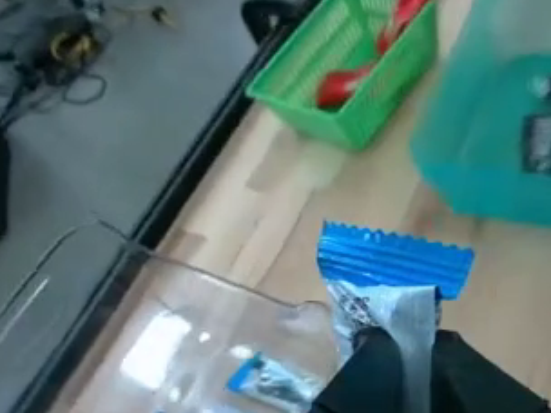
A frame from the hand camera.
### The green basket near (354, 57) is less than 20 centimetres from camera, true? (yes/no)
no

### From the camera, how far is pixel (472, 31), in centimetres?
around 42.8 centimetres

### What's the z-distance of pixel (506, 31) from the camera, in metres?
around 0.459 metres

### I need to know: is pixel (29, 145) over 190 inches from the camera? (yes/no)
no

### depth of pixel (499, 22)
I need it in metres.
around 0.453 metres

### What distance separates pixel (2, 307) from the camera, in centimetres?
around 201.6 centimetres

